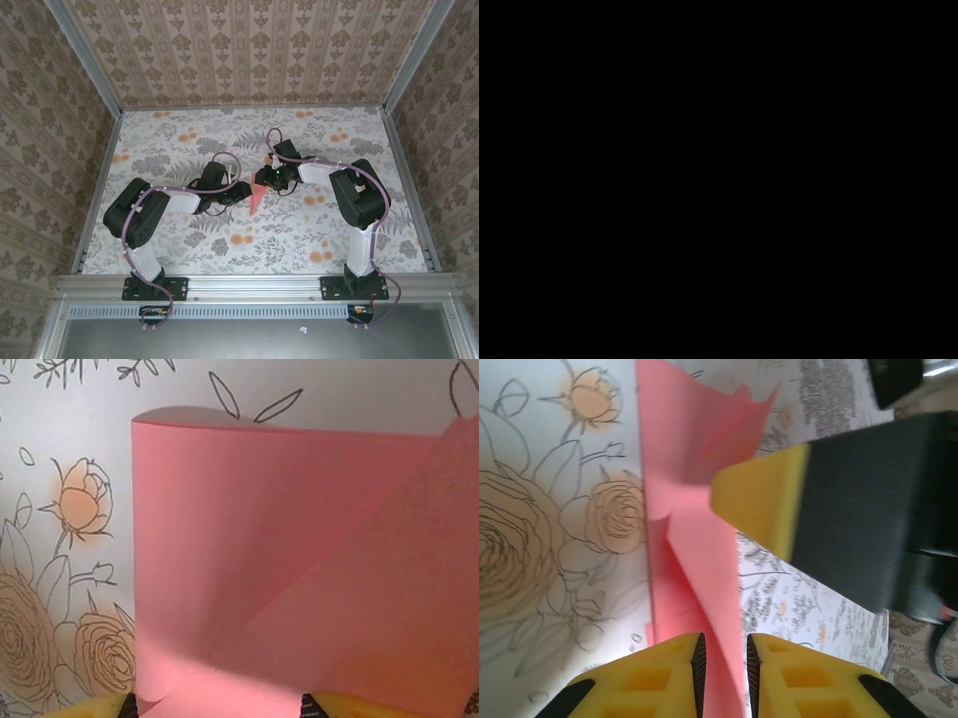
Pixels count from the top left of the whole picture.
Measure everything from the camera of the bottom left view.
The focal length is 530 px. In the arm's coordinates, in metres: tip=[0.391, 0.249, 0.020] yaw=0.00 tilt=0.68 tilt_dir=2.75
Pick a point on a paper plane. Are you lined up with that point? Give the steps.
Paper plane: pixel (323, 556)
Where the gripper would land if lowered vertically: (246, 698)
Error right in the image: about 0.015 m
Error up in the image: about 0.031 m
Image right, in the arm's axes = (cos(yaw), sin(yaw)) = (cos(0.00), sin(0.00)) = (1.000, 0.000)
Image up, in the arm's axes = (-sin(yaw), cos(yaw)) = (0.000, 1.000)
Move = error right * image right + error up * image up = 0.015 * (1.000, 0.000) + 0.031 * (0.000, 1.000) = (0.015, 0.031) m
Goal = tip + move = (0.391, 0.249) + (0.015, 0.031) = (0.406, 0.280) m
Length of the move = sqrt(0.015^2 + 0.031^2) = 0.034 m
Lined up (within 0.02 m)? 0.034 >= 0.02, so no
